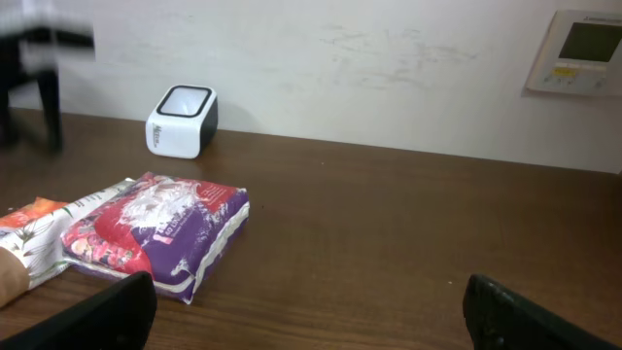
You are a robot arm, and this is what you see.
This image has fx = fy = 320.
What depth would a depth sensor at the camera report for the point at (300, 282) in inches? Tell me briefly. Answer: About 12.3 in from the camera.
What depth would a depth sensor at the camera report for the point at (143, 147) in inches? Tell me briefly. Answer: About 21.4 in from the camera.
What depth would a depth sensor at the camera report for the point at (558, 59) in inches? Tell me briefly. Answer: About 20.6 in from the camera.
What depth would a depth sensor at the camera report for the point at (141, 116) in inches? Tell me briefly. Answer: About 25.4 in from the camera.
